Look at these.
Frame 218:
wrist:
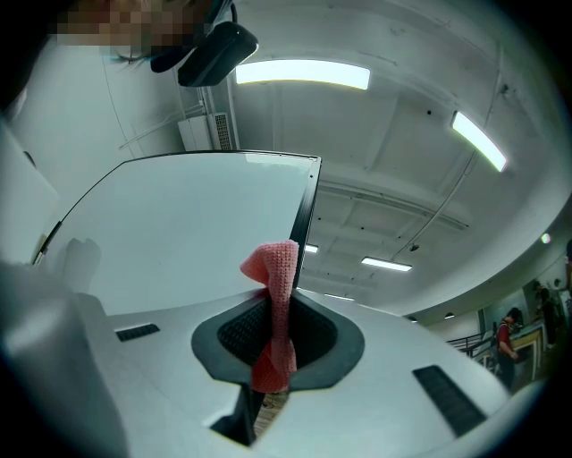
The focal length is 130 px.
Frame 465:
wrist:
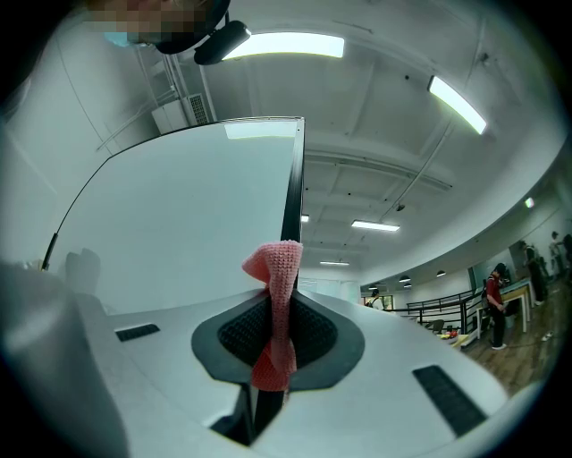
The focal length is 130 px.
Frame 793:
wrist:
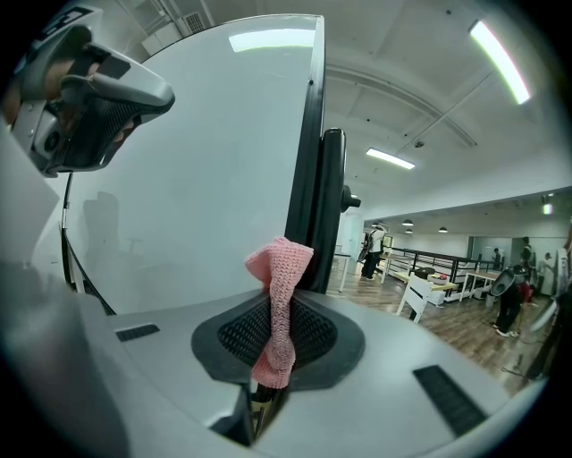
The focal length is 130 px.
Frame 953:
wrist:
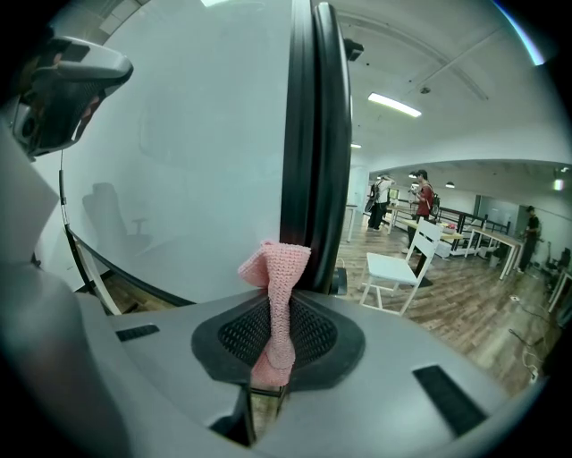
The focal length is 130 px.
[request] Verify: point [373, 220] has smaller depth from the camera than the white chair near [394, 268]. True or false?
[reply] False.
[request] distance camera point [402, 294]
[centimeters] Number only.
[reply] 110.9
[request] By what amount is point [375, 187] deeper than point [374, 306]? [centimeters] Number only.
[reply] 211.4
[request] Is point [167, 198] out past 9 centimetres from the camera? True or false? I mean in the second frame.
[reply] True.
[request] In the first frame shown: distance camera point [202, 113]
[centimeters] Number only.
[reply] 139.8
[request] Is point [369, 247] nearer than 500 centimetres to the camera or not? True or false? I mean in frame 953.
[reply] True.
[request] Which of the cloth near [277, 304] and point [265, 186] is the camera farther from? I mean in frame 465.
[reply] point [265, 186]
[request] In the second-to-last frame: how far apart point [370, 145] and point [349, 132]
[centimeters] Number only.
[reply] 71.5
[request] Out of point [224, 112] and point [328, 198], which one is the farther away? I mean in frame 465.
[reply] point [328, 198]
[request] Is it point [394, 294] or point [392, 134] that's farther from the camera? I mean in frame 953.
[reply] point [392, 134]
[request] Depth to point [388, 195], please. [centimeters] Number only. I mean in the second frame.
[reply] 262.4
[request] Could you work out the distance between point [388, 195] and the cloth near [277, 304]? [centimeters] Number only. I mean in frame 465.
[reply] 357.6
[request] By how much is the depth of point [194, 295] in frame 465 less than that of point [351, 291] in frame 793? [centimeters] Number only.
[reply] 229.0
